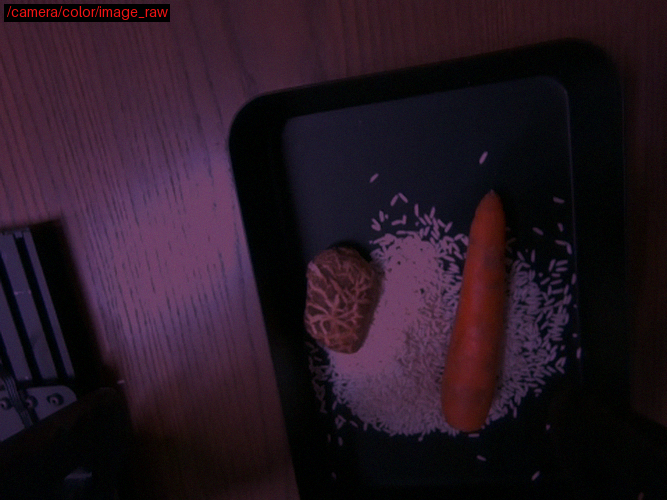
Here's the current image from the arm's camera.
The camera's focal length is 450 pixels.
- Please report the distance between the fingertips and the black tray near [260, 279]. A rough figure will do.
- 16 cm
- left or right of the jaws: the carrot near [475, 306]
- right
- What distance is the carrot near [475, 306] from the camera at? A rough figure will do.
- 25 cm
